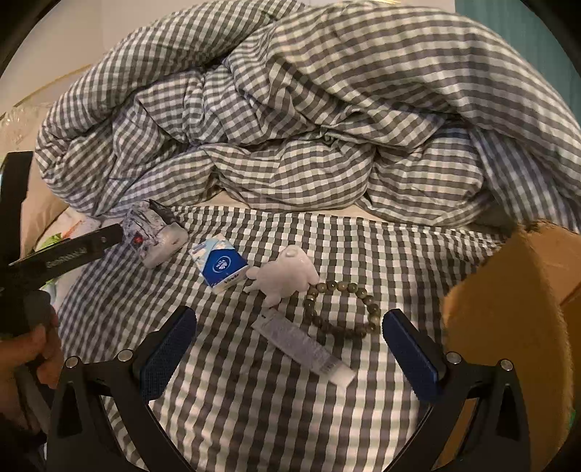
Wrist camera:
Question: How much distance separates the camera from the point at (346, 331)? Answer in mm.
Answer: 214 millimetres

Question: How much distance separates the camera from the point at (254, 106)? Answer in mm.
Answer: 265 millimetres

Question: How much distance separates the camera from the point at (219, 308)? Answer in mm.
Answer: 240 millimetres

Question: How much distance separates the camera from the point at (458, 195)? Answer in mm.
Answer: 244 millimetres

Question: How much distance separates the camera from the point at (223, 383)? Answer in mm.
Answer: 179 millimetres

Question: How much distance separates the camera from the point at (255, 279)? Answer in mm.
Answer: 250 millimetres

